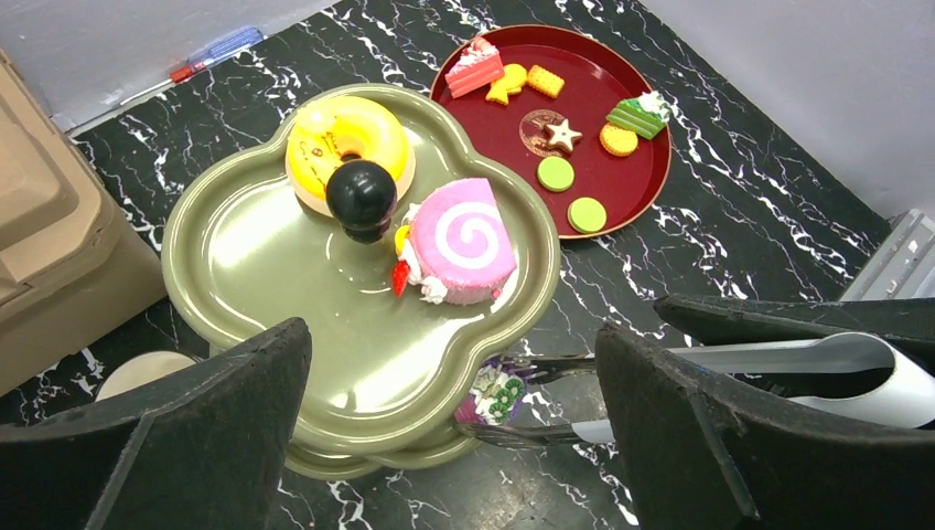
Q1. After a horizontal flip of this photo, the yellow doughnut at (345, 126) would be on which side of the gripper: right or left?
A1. right

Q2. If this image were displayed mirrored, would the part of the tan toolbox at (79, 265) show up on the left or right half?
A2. right

